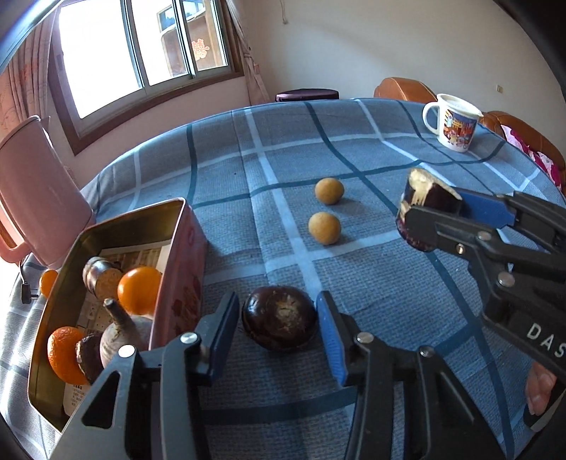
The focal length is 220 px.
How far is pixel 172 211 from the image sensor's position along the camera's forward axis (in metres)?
0.173

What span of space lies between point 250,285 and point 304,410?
0.309 ft

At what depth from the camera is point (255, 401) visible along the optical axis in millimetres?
97

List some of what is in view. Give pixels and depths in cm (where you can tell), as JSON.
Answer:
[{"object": "garlic", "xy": [122, 336], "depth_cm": 8.4}, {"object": "small orange", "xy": [48, 283]}, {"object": "pink tin", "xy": [179, 269], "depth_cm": 12.8}, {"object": "dark round fruit", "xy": [279, 318], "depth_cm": 10.2}]

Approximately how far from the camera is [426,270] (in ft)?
0.455

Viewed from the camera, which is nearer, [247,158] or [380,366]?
[380,366]

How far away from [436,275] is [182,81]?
1807mm

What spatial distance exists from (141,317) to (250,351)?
6.9 cm

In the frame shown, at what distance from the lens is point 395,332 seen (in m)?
0.113

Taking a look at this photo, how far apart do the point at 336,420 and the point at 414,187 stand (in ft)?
0.435

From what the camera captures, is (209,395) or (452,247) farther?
(209,395)

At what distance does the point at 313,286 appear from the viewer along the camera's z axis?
0.146 metres

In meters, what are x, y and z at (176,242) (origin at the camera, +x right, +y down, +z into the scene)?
(-0.066, 0.001, 0.132)

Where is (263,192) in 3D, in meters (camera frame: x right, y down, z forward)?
(-0.015, -0.054, 0.231)

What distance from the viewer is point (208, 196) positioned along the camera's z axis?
0.808ft

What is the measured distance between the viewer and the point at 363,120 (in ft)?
1.032

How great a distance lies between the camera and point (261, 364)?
0.372 feet

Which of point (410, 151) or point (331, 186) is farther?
point (410, 151)
